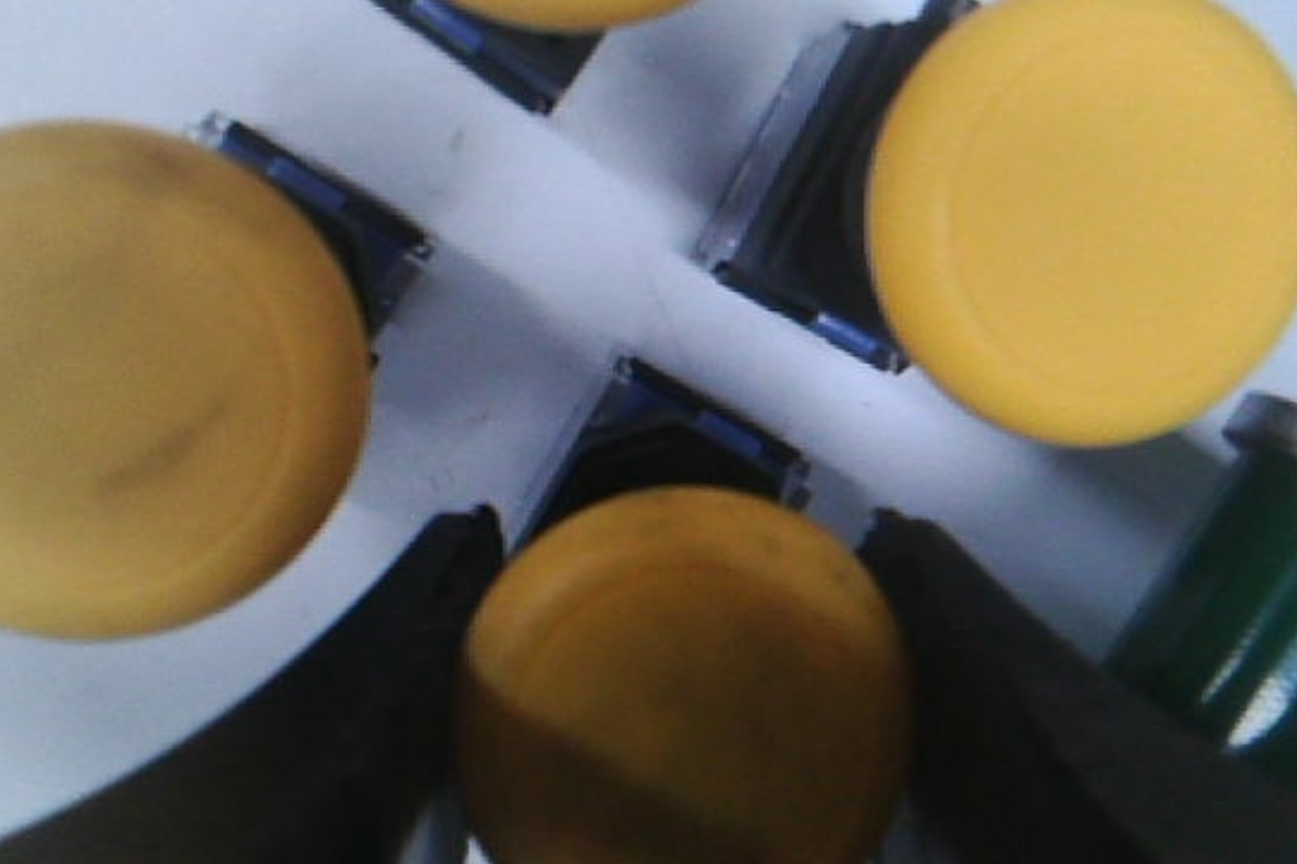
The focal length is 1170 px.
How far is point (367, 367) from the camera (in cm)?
9.1
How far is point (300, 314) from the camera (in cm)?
8.6
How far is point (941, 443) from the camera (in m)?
0.175
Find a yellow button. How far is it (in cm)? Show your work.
Position in the image: (142, 355)
Endpoints: (139, 130), (139, 630)
Span in pixels = 630 - 130 = 500 px
Physical span ≈ 3.7 cm
Depth = focal length × physical span / span in pixels = 1170 × 3.7 / 500 = 8.7 cm
